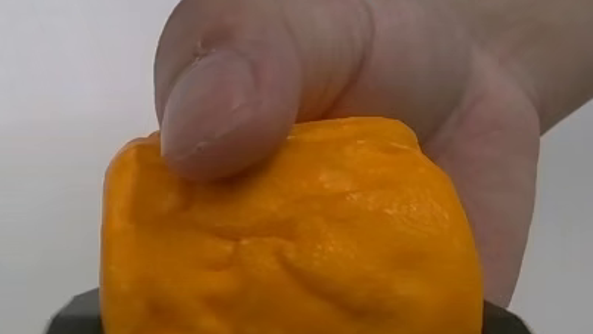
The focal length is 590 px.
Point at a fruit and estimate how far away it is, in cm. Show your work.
Location: (292, 312)
Edges: (100, 306), (480, 315)
Apparent span = sqrt((480 - 100)^2 + (315 - 306)^2) = 380 px
Real span: about 4.8 cm
Distance = focal length * real span / apparent span = 590 * 4.8 / 380 = 7.5 cm
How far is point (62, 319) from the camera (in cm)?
8.3
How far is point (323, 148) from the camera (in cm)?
8.1
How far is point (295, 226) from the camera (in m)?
0.075
